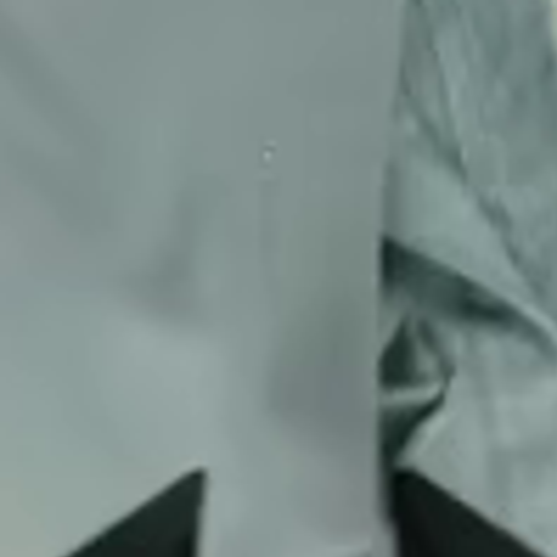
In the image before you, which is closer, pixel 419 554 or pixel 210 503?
pixel 419 554

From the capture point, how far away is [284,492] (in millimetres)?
263

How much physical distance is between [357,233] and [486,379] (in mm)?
37

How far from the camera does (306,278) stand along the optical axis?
0.25 m

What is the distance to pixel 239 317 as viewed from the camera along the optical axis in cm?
25.6

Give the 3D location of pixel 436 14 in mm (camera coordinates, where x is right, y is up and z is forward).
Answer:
(28, 47, 227)

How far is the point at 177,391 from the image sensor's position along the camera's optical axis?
0.873 feet

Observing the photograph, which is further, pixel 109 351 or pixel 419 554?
pixel 109 351

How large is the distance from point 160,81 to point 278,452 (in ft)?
0.26

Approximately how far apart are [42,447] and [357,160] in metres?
0.10

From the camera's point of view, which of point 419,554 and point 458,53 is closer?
point 419,554

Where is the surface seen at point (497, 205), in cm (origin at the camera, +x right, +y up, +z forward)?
(4.0, 1.3, 23.3)

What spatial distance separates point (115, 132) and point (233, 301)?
0.04 meters

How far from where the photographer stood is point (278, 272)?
250mm

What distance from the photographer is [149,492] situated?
0.900 feet

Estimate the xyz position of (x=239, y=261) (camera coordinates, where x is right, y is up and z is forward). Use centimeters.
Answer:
(-0.8, 0.3, 25.2)

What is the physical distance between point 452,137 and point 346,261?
31 mm

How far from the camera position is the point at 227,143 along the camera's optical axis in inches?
9.69

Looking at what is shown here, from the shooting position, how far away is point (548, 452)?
24.3cm

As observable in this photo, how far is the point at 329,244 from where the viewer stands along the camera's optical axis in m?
0.24

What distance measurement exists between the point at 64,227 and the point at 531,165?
0.313 ft
